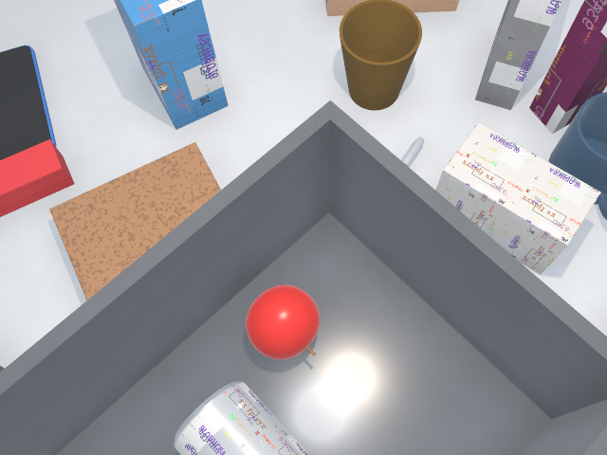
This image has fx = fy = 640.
Tell me which of the cup at pixel (378, 43) and the point at (382, 151) is more distant from the lens. cup at pixel (378, 43)
Report the depth value at the phone at pixel (10, 102). Use inches. 27.1
I'd like the distance from the camera to the point at (208, 334). Use inches. 23.1
Of the point at (418, 360) and the point at (395, 55), which lies nearer to the camera? point at (418, 360)
